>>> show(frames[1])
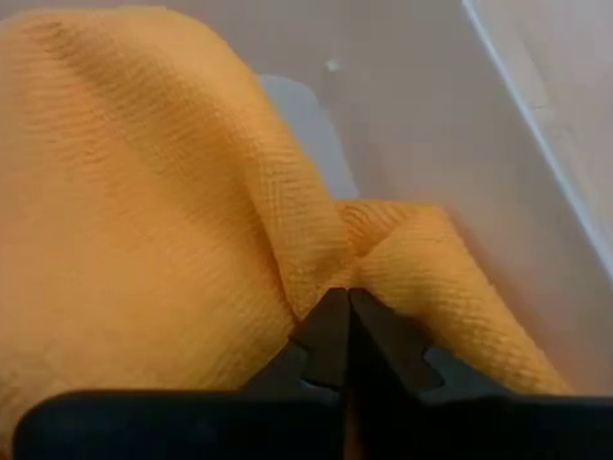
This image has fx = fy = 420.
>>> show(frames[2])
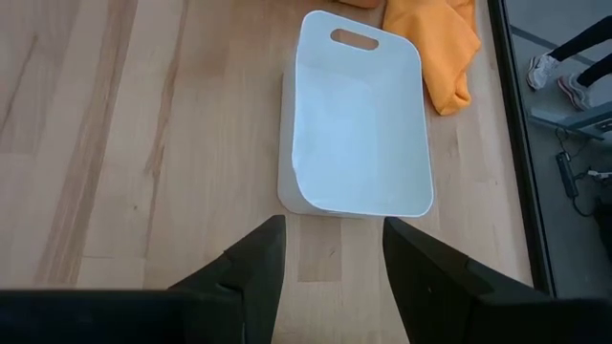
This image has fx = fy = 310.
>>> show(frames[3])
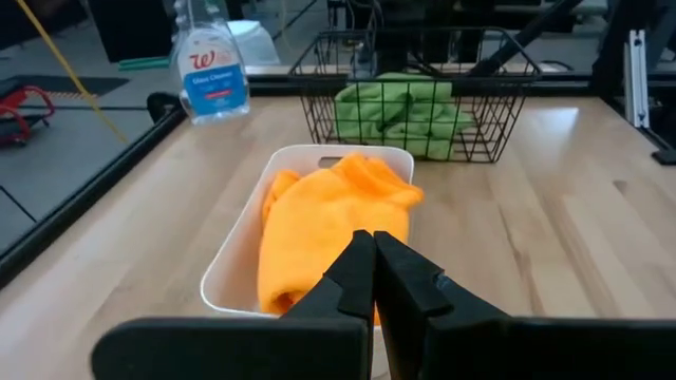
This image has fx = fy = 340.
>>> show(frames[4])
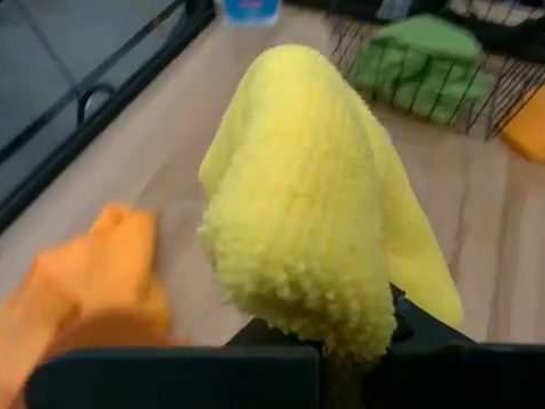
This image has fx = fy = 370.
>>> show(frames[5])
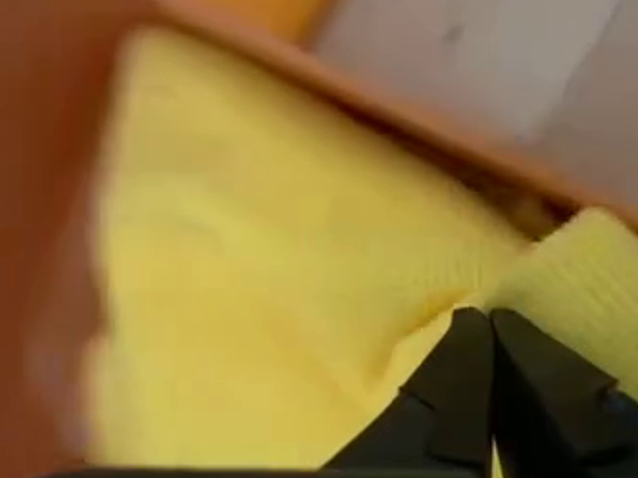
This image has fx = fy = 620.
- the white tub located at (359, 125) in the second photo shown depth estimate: 14.9 inches
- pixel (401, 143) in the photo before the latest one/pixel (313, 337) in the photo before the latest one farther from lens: pixel (401, 143) in the photo before the latest one
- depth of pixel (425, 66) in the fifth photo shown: 7.6 inches
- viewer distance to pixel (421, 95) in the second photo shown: 12.7 inches
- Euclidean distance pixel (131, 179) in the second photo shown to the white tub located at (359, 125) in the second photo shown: 9.9 inches
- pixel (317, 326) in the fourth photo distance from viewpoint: 2.4 inches
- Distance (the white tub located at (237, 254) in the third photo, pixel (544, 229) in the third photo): 11.8 inches
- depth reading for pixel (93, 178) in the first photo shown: 4.3 inches
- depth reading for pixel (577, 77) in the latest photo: 7.0 inches
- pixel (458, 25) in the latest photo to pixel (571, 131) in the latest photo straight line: 1.9 inches
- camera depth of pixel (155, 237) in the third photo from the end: 14.7 inches
